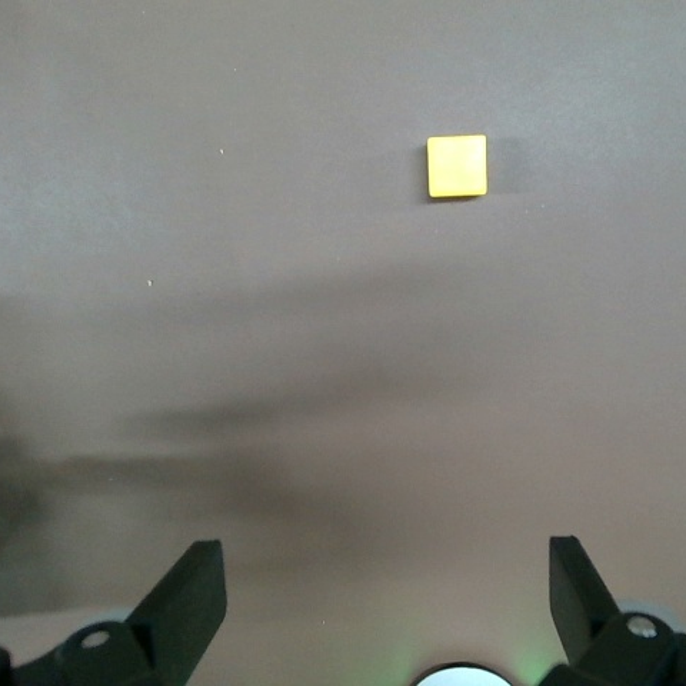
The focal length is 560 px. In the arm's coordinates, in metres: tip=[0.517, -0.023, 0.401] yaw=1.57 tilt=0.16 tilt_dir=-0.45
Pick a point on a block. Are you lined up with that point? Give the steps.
Block: at (456, 167)
Going straight down, the gripper lands at: (436, 301)
Error right in the picture ~ 0.020 m
Error up in the picture ~ 0.127 m
Picture right, in the arm's axes = (cos(yaw), sin(yaw)) = (cos(1.57), sin(1.57)) = (0.001, 1.000)
Picture up, in the arm's axes = (-sin(yaw), cos(yaw)) = (-1.000, 0.001)
Move = error right * picture right + error up * picture up = 0.020 * (0.001, 1.000) + 0.127 * (-1.000, 0.001) = (-0.127, 0.020) m
Target = tip + move = (0.517, -0.023) + (-0.127, 0.020) = (0.390, -0.003) m
Distance to move = sqrt((-0.127)**2 + 0.020**2) = 0.129 m
Lined up (within 0.02 m)? 0.129 >= 0.02, so no
